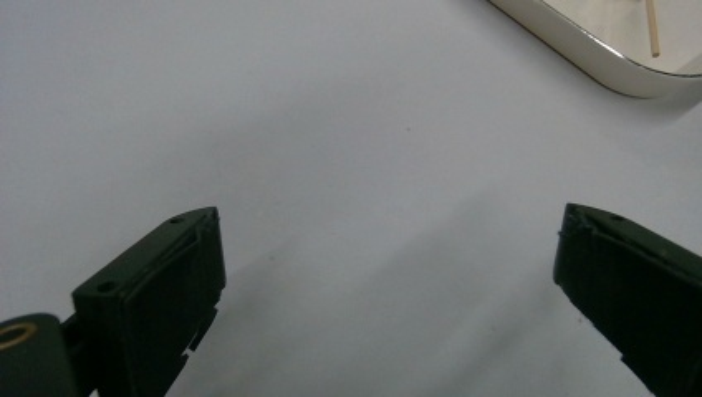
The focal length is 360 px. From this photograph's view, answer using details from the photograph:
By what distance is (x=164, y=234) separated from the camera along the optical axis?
0.237 feet

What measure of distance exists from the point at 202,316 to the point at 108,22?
0.525ft

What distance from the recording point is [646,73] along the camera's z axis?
0.143m

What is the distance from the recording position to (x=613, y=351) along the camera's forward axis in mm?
108

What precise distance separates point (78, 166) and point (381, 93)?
0.390ft

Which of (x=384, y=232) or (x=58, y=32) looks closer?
(x=384, y=232)

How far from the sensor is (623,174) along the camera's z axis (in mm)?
140

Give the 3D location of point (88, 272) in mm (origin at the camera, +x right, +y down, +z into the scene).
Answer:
(-82, 23, 111)

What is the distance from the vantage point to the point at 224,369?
10.1 centimetres

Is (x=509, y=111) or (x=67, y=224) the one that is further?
(x=509, y=111)

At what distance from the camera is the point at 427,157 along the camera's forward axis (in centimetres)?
13.9

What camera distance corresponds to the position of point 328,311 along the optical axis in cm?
11.0

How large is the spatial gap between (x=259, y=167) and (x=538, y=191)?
10.5 cm

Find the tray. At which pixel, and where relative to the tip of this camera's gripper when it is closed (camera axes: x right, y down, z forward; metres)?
(580, 50), offset (0.092, -0.073, 0.044)

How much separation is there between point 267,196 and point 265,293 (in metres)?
0.035

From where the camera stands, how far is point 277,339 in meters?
0.105

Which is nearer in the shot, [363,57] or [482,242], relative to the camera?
[482,242]

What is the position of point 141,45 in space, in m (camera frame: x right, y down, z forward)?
(-0.094, -0.069, 0.159)
